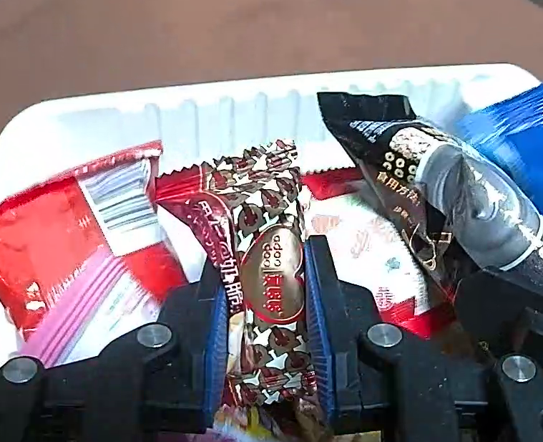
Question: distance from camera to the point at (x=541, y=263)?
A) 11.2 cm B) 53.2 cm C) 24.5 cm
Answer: A) 11.2 cm

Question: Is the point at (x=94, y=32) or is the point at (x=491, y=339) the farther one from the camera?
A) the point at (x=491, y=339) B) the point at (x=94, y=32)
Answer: B) the point at (x=94, y=32)

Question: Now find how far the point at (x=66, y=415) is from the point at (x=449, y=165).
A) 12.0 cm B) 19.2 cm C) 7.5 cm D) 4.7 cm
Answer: A) 12.0 cm

